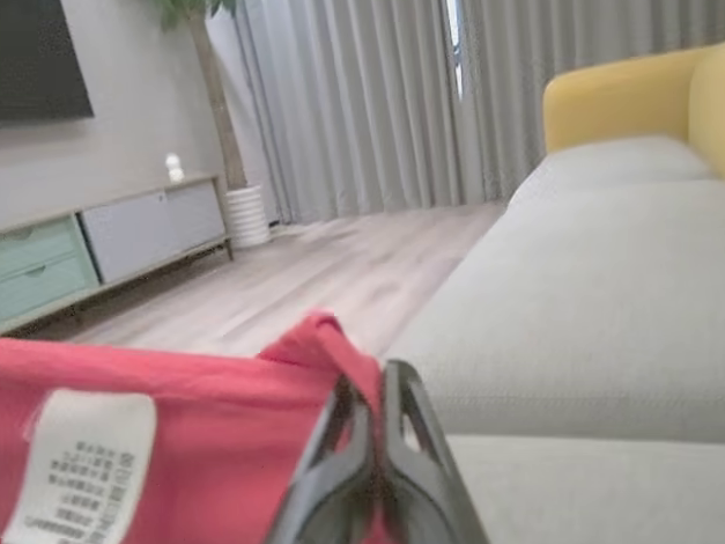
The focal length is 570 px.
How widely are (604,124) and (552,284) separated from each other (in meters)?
2.043

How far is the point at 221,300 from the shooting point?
246.1cm

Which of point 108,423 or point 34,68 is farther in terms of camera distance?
point 34,68

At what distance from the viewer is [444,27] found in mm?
3539

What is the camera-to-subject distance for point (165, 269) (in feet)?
10.688

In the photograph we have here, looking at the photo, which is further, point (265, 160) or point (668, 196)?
point (265, 160)

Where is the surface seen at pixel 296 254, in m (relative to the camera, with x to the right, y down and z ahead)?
(-0.362, -0.094, 3.173)

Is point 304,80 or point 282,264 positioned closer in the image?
point 282,264

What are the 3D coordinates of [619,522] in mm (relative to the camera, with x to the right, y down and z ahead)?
(143, 139, 301)

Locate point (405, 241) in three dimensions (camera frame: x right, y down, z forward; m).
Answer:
(0.220, -0.153, 2.964)

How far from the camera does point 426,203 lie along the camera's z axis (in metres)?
3.858

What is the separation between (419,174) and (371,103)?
1.787 feet

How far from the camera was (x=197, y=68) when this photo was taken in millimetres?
3642

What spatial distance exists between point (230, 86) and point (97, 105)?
1.111 meters

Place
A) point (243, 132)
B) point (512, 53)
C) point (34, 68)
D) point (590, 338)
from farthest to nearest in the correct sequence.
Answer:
point (243, 132)
point (512, 53)
point (34, 68)
point (590, 338)

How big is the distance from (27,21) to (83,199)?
0.769 m

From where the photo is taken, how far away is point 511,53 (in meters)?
3.436

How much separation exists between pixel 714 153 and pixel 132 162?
8.716ft

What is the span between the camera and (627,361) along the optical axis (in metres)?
0.547

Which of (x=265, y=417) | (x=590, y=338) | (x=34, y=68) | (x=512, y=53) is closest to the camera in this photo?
(x=265, y=417)

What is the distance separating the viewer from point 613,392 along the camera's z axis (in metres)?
0.524

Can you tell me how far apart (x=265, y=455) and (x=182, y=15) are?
379.0cm

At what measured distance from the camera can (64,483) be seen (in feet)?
0.352
